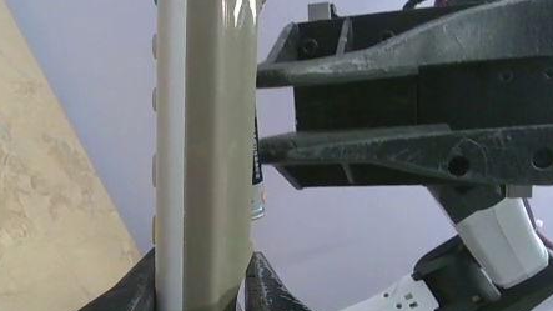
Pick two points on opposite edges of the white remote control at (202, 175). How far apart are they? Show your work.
True size ~ 2.2 cm
Endpoints: (156, 175), (251, 177)
Apparent size = sqrt((251 - 156)**2 + (177 - 175)**2) = 95 px
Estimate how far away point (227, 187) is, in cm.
10.4
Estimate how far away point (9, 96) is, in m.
0.62
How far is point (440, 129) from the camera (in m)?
0.17
